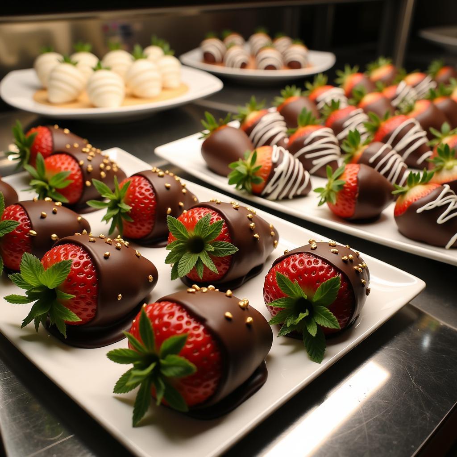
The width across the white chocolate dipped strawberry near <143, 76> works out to 4.0 cm.
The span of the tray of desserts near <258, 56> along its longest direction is 21.3 cm.
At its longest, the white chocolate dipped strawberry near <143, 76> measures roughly 6.1 cm.
